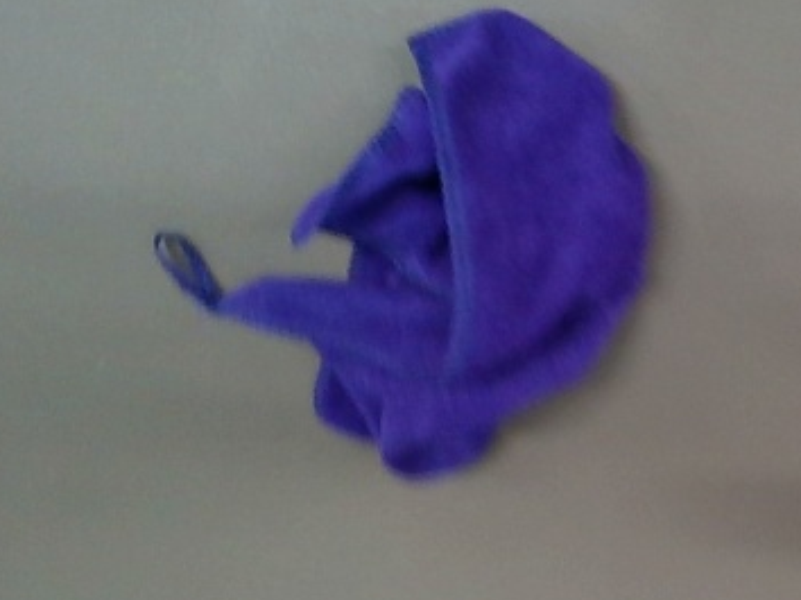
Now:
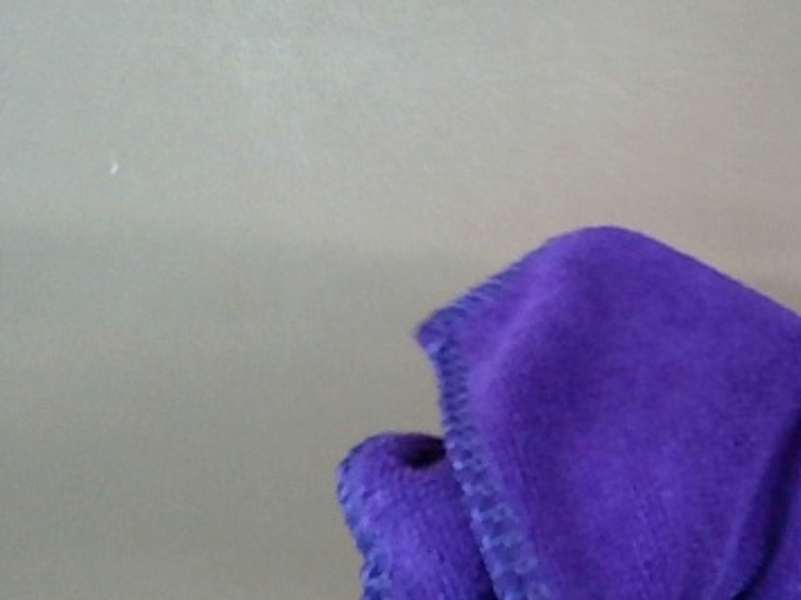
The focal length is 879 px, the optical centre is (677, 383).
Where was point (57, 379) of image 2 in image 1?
[30, 142]
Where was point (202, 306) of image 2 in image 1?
[150, 81]
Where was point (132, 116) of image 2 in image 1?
out of view
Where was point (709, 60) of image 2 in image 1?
out of view
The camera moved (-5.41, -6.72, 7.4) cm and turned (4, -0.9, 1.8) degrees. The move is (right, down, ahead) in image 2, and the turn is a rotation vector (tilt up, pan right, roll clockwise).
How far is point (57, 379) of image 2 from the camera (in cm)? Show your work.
In image 1: (30, 142)
Lens distortion: too large to triangulate
Depth by eye ≈ 31.0 cm
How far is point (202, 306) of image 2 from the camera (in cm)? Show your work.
In image 1: (150, 81)
Lens distortion: small
With the camera's turn undone = (150, 81) rotated by (-4, 0.9, -1.8) degrees = (171, 166)
Shift in y = 166 - 306 = -140 px
Pixels from centre = 166 - 383 = -217 px
Depth = (focal length * move down - pixels from centre * move ahead) / shift = (879 * (-6.72) - (-217) * 7.4) / (-140) = (-5906.88 - (-1605.8)) / (-140) = -4301.08 / (-140) = 30.7 cm
